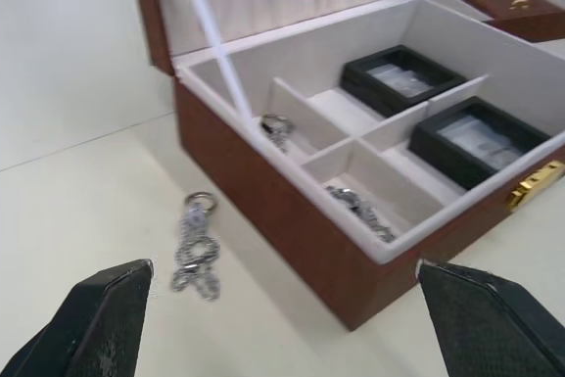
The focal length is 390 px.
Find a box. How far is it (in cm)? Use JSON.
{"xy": [283, 56], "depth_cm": 26.8}
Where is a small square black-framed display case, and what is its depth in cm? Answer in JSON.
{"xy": [359, 80], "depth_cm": 30.1}
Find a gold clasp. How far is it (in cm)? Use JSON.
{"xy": [546, 175], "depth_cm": 19.0}
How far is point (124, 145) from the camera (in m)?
0.27
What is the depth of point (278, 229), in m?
0.20
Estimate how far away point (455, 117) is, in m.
0.28
